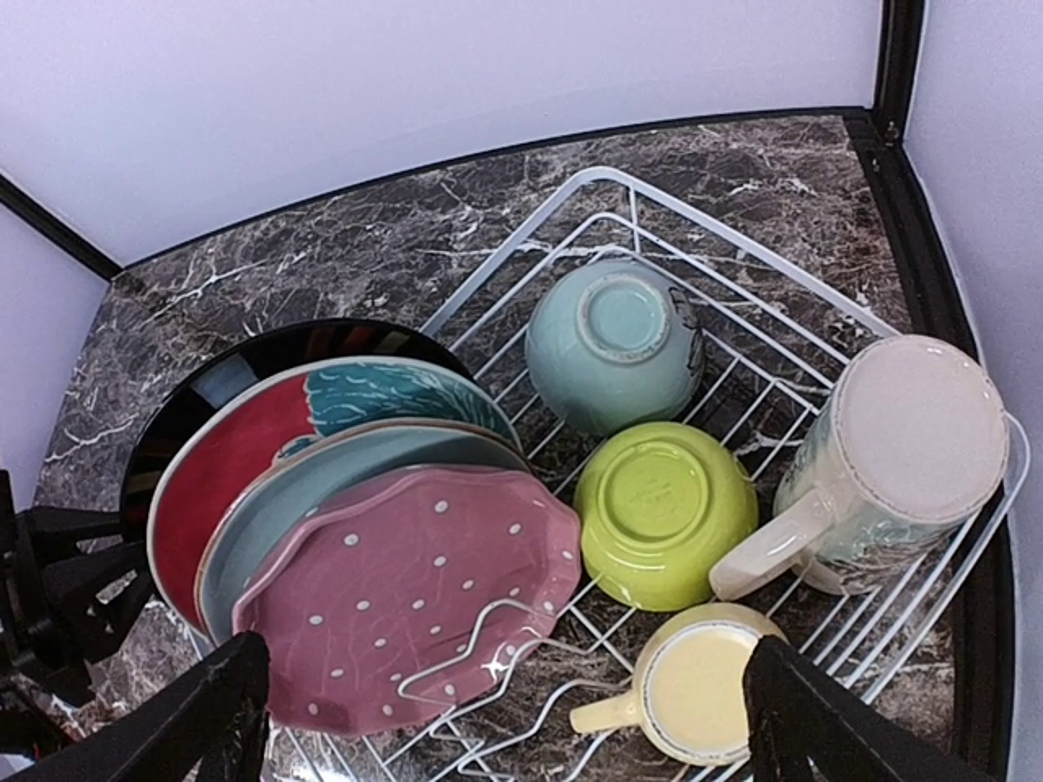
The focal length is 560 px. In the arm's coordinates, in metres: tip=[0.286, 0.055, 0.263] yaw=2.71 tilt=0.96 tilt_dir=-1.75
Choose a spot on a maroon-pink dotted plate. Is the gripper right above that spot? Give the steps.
Maroon-pink dotted plate: pixel (370, 595)
Going straight down, the gripper lands at: (653, 654)
Gap right in the image ≈ -0.114 m
Gap up in the image ≈ 0.030 m
Image right, in the arm's axes = (cos(yaw), sin(yaw)) = (cos(2.71), sin(2.71)) = (-0.908, 0.418)
Image up, in the arm's axes = (-sin(yaw), cos(yaw)) = (-0.418, -0.908)
Move = gap right * image right + gap up * image up = -0.114 * (-0.908, 0.418) + 0.030 * (-0.418, -0.908) = (0.091, -0.075) m
New position = tip + move = (0.286, 0.055) + (0.091, -0.075) = (0.377, -0.020) m
Distance to move = sqrt(0.091^2 + (-0.075)^2) = 0.118 m
Lined up (within 0.02 m)? 0.118 >= 0.02, so no
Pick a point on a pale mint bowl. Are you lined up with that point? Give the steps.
Pale mint bowl: pixel (613, 341)
Going straight down, the gripper lands at: (653, 654)
Gap right in the image ≈ 0.002 m
Gap up in the image ≈ 0.167 m
Image right, in the arm's axes = (cos(yaw), sin(yaw)) = (cos(2.71), sin(2.71)) = (-0.908, 0.418)
Image up, in the arm's axes = (-sin(yaw), cos(yaw)) = (-0.418, -0.908)
Move = gap right * image right + gap up * image up = 0.002 * (-0.908, 0.418) + 0.167 * (-0.418, -0.908) = (-0.072, -0.151) m
New position = tip + move = (0.286, 0.055) + (-0.072, -0.151) = (0.214, -0.096) m
Distance to move = sqrt((-0.072)^2 + (-0.151)^2) = 0.167 m
Lined up (within 0.02 m)? 0.167 >= 0.02, so no
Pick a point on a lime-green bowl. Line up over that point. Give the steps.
Lime-green bowl: pixel (664, 496)
Going straight down, the gripper lands at: (653, 654)
Gap right in the image ≈ 0.018 m
Gap up in the image ≈ 0.082 m
Image right, in the arm's axes = (cos(yaw), sin(yaw)) = (cos(2.71), sin(2.71)) = (-0.908, 0.418)
Image up, in the arm's axes = (-sin(yaw), cos(yaw)) = (-0.418, -0.908)
Move = gap right * image right + gap up * image up = 0.018 * (-0.908, 0.418) + 0.082 * (-0.418, -0.908) = (-0.051, -0.067) m
New position = tip + move = (0.286, 0.055) + (-0.051, -0.067) = (0.235, -0.012) m
Distance to move = sqrt((-0.051)^2 + (-0.067)^2) = 0.084 m
Lined up to begin with (within 0.02 m)? 0.084 >= 0.02, so no
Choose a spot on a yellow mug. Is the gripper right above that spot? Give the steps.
Yellow mug: pixel (686, 701)
Going straight down, the gripper lands at: (653, 654)
Gap right in the image ≈ 0.026 m
Gap up in the image ≈ -0.019 m
Image right, in the arm's axes = (cos(yaw), sin(yaw)) = (cos(2.71), sin(2.71)) = (-0.908, 0.418)
Image up, in the arm's axes = (-sin(yaw), cos(yaw)) = (-0.418, -0.908)
Move = gap right * image right + gap up * image up = 0.026 * (-0.908, 0.418) + (-0.019) * (-0.418, -0.908) = (-0.016, 0.028) m
New position = tip + move = (0.286, 0.055) + (-0.016, 0.028) = (0.270, 0.083) m
Distance to move = sqrt((-0.016)^2 + 0.028^2) = 0.032 m
Lined up (within 0.02 m)? 0.032 >= 0.02, so no
